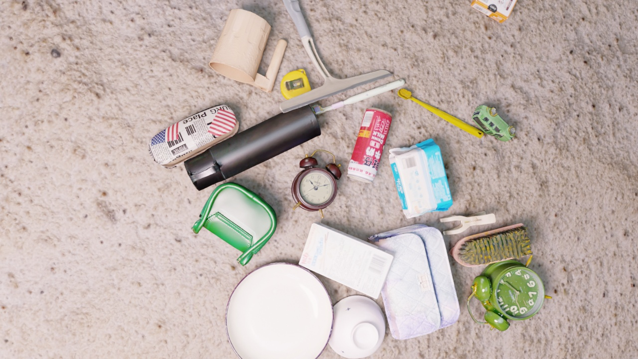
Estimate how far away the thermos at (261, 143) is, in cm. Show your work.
Edges: (189, 176), (315, 117)
True size across the view ≈ 24.7 cm
Apparent size = √((315 - 189)² + (176 - 117)²) = 139 px
Focal length ≈ 460 px
Depth = focal length × true size / apparent size = 460 × 24.7 / 139 = 81.7 cm
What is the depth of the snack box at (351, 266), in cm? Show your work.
Edges: (305, 241), (386, 278)
True size across the view ≈ 15.9 cm
Apparent size = √((386 - 305)² + (278 - 241)²) = 89 px
Depth = focal length × true size / apparent size = 460 × 15.9 / 89 = 82.2 cm
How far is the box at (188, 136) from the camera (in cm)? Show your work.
Edges: (152, 156), (234, 113)
True size across the view ≈ 16.3 cm
Apparent size = √((234 - 152)² + (156 - 113)²) = 93 px
Depth = focal length × true size / apparent size = 460 × 16.3 / 93 = 80.6 cm
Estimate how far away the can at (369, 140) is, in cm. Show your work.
Edges: (380, 108), (358, 180)
True size across the view ≈ 13.9 cm
Apparent size = √((380 - 358)² + (180 - 108)²) = 75 px
Depth = focal length × true size / apparent size = 460 × 13.9 / 75 = 85.3 cm
